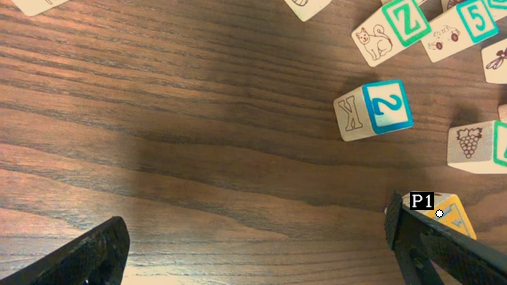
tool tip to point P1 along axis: 5 centimeters
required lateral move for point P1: Right
